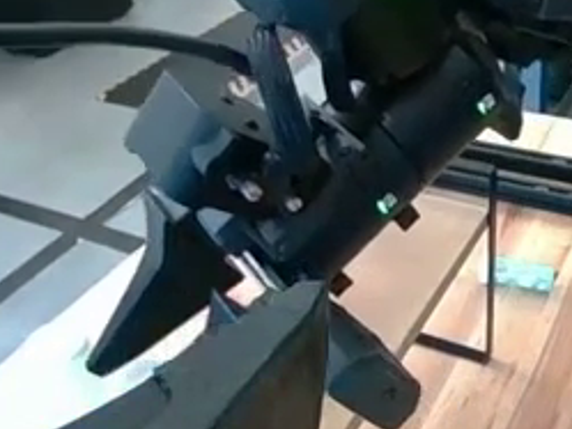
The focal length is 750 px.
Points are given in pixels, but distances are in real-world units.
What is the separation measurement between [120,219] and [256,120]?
2.165 metres

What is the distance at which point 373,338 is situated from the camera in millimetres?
308

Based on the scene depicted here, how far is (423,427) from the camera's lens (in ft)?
1.761

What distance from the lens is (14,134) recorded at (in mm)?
2974

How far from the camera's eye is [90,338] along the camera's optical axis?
1.481 ft

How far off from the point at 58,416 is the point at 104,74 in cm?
305.8

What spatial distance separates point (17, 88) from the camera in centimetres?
331.4

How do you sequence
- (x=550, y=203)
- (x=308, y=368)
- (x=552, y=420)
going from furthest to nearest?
(x=550, y=203), (x=552, y=420), (x=308, y=368)

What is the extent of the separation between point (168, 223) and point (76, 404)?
0.444ft

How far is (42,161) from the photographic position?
278.7 centimetres

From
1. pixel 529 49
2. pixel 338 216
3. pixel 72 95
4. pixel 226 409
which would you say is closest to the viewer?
pixel 226 409

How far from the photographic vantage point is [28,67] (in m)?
3.451

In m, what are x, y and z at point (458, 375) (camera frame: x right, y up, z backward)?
(0.134, -0.126, -0.570)

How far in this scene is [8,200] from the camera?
2596mm

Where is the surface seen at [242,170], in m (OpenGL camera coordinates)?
(-0.016, 0.017, -0.305)

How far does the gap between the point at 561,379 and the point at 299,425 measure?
1.669 ft

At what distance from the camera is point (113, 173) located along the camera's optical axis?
2.664 meters

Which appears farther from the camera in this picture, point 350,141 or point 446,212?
point 446,212

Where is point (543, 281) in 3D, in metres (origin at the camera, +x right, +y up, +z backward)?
(0.227, -0.060, -0.631)

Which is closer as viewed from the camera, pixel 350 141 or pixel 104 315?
pixel 350 141

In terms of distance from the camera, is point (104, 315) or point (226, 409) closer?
point (226, 409)

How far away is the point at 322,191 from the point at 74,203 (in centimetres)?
232.8

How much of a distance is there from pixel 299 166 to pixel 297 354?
211 millimetres
